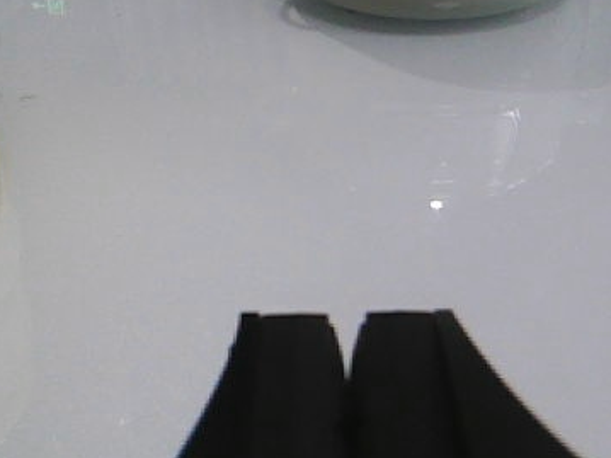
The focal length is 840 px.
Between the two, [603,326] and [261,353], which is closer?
[261,353]

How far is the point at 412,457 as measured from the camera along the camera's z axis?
0.09 metres

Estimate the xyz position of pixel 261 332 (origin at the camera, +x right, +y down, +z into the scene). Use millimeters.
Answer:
(-6, 13, 111)

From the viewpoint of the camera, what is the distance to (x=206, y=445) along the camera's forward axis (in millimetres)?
90

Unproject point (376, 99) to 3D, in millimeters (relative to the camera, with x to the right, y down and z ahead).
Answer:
(44, -80, 515)

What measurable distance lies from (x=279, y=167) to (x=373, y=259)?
0.09 m

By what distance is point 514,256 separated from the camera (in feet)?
1.26

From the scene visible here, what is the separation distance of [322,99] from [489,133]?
0.353 feet

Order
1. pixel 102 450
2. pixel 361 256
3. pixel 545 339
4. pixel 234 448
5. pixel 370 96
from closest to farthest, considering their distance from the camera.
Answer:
pixel 234 448, pixel 102 450, pixel 545 339, pixel 361 256, pixel 370 96

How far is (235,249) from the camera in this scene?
40.0 cm

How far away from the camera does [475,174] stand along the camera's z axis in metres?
0.44

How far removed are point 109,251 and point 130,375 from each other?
0.271 feet

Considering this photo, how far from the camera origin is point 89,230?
1.372 ft

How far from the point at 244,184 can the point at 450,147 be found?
0.12 m

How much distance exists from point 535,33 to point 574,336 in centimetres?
30.9

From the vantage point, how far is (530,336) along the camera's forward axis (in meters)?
0.34

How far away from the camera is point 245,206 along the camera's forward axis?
1.403 feet

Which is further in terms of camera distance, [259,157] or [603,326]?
[259,157]

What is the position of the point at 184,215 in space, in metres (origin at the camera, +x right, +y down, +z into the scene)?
(-0.060, -0.007, 0.424)

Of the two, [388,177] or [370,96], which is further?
[370,96]

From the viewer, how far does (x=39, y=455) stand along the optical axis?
31.1cm

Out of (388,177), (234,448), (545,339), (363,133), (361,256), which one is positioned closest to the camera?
(234,448)
